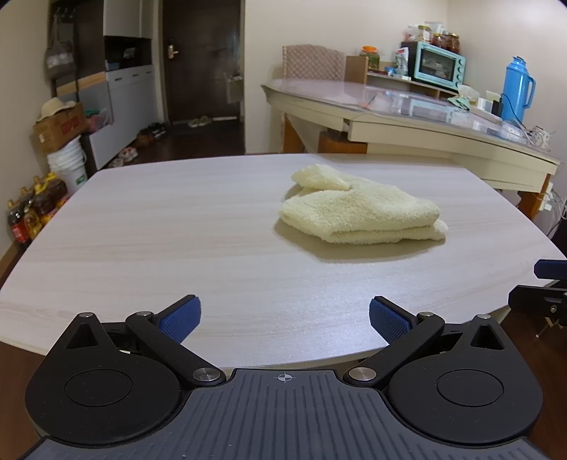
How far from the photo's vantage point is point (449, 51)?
4.075 feet

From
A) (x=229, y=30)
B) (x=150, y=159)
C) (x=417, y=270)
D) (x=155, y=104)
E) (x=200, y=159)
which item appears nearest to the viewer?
(x=417, y=270)

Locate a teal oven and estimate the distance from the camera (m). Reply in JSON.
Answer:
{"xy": [439, 65], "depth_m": 1.345}

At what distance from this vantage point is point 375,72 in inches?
56.74

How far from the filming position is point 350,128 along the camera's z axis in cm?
45.9

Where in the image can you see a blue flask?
(516, 89)

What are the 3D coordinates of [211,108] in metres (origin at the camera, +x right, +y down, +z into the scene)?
(-0.912, -1.593, 3.006)

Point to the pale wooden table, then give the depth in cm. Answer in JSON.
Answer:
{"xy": [159, 226], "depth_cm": 28.1}

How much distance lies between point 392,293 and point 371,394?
0.181 meters

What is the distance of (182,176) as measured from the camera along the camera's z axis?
38.8 cm

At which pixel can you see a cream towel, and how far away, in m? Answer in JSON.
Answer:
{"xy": [358, 210], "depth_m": 0.242}

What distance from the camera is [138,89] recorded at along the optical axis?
222.8cm

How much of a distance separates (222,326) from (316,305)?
75 millimetres

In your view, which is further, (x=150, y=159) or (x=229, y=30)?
(x=229, y=30)

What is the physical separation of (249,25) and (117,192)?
1711 mm

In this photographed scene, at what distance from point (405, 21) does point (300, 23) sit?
0.820 metres

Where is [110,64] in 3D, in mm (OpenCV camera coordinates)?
(-1791, -1755, 1868)

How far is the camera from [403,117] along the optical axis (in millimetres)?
439

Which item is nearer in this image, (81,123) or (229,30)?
(81,123)

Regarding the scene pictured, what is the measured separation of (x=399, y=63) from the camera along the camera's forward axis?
1.445m

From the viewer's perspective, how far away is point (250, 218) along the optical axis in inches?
11.68
